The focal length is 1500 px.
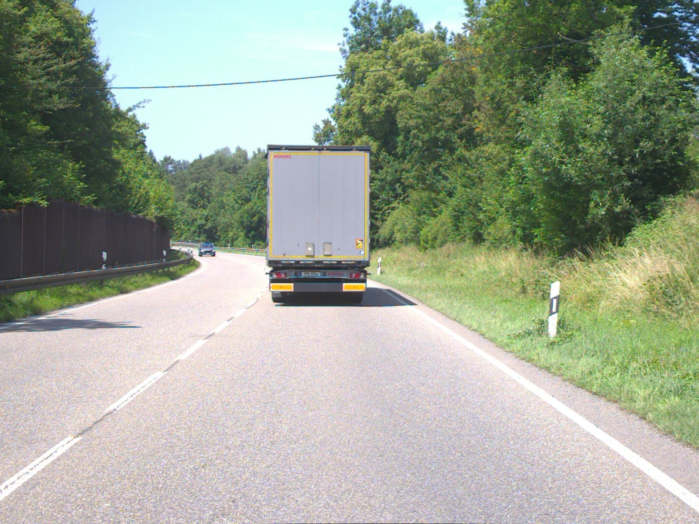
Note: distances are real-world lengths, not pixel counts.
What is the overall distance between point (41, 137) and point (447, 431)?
40541 mm

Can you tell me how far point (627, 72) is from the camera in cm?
4140

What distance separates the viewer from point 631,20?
47.4m

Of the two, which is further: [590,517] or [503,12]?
[503,12]

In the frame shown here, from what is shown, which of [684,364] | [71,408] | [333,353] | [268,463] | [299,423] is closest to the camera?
[268,463]

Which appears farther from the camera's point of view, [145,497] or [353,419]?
[353,419]

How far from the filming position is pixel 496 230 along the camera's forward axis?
70551 mm

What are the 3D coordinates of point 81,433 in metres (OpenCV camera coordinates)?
(-2.12, 1.35, 11.88)

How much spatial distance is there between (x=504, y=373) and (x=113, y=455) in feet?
25.6

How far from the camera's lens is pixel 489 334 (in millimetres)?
25371

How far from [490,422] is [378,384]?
341 cm

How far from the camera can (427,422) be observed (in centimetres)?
1262

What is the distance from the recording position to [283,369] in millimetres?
17918

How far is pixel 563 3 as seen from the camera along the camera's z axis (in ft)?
167

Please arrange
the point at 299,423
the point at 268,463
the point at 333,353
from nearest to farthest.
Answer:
the point at 268,463, the point at 299,423, the point at 333,353

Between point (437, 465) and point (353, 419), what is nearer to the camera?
point (437, 465)

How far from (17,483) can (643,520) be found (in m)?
3.81

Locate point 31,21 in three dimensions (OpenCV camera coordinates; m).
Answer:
(-12.44, -9.35, 58.68)

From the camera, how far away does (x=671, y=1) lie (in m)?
50.6

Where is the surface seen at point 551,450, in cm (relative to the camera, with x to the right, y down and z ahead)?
(148, 138, 1098)

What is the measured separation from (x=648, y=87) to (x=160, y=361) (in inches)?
1072

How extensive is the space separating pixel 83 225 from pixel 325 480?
1769 inches

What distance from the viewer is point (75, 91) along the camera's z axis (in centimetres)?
6120
